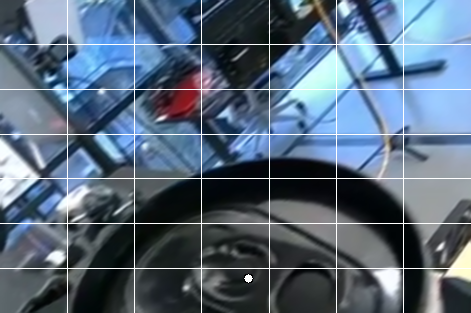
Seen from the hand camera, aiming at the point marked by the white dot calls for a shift up.
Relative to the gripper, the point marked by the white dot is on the left.
